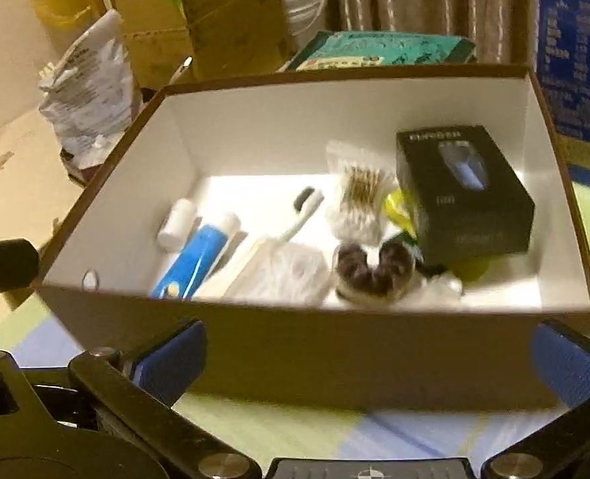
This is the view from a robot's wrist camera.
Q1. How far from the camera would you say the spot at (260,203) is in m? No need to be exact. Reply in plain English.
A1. Along the camera's viewing axis, the spot at (260,203) is 0.48 m out.

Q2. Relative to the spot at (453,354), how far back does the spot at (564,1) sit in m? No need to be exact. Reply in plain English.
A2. Taking the spot at (453,354) as the reference, the spot at (564,1) is farther away by 0.06 m.

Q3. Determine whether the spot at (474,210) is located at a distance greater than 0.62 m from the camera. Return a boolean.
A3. false

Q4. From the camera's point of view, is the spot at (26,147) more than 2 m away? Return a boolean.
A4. false

